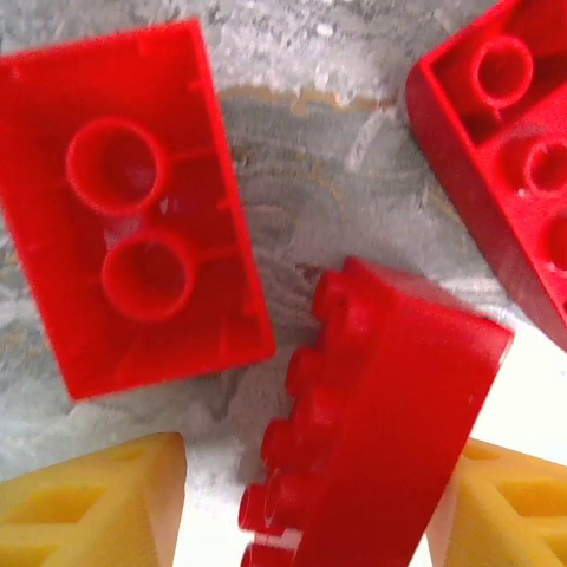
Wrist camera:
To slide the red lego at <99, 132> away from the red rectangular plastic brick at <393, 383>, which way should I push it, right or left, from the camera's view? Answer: left
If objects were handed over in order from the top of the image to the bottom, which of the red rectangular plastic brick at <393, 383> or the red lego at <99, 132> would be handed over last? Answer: the red rectangular plastic brick
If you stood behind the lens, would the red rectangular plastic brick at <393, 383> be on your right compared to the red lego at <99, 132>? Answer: yes
